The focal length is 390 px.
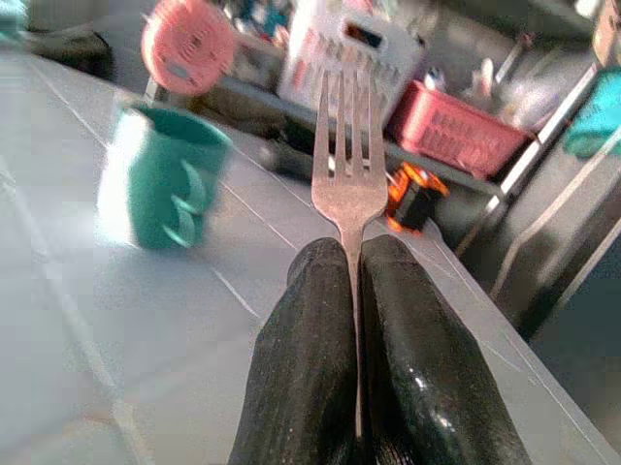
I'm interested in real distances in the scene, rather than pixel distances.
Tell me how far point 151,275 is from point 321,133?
0.198 metres

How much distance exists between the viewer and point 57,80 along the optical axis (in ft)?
2.015

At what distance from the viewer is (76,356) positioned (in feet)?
0.659

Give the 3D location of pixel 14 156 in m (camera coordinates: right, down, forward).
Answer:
(-0.269, -0.062, 0.352)

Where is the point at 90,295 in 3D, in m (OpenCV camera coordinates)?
(-0.137, 0.044, 0.241)

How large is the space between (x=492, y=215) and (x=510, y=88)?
293mm

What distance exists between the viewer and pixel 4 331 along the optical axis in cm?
19.8

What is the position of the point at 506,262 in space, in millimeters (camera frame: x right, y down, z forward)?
(420, 80, 837)

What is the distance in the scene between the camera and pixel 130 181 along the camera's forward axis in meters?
0.267

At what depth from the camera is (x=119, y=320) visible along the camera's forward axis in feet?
0.766

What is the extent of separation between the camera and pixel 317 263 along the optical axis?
0.077m

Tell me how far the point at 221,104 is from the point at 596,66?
2.663ft

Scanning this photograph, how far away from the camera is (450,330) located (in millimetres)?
62

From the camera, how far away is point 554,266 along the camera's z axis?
76.0 cm

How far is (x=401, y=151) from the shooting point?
0.818 m

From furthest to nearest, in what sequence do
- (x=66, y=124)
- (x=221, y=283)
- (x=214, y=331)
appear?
(x=66, y=124) > (x=221, y=283) > (x=214, y=331)

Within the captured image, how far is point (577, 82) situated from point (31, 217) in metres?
0.978

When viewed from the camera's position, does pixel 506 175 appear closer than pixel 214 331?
No

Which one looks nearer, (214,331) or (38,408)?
(38,408)

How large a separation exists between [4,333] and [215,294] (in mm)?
126

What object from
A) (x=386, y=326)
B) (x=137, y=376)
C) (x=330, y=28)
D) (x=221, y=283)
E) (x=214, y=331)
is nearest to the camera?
(x=386, y=326)

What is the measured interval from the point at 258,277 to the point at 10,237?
0.576 feet

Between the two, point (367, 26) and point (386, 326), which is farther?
point (367, 26)
